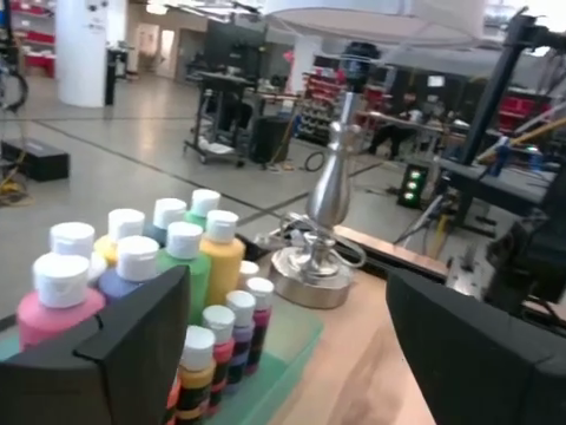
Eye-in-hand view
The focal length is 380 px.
If depth keying removed only the more distant of the yellow bottle near 222,247 and the pink bottle near 61,301, would the pink bottle near 61,301 disappear from the picture? no
Which would a lidar pulse from the camera bounce back from later: the yellow bottle near 222,247 or the pink bottle near 61,301? the yellow bottle
Moving a pointer rightward across the image, is the yellow bottle near 222,247 reached after the pink bottle near 61,301? yes
Rotate this picture by 180°. Which side is the yellow bottle near 222,247 on relative to the pink bottle near 61,301, left or right? left
